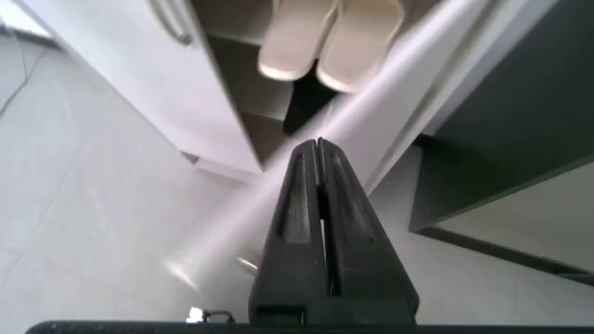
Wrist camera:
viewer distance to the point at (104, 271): 887 millimeters
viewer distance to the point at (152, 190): 953 millimeters
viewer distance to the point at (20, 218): 955 millimeters
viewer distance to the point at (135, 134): 1027 millimeters
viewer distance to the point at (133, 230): 914 millimeters
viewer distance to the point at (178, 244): 893 millimeters
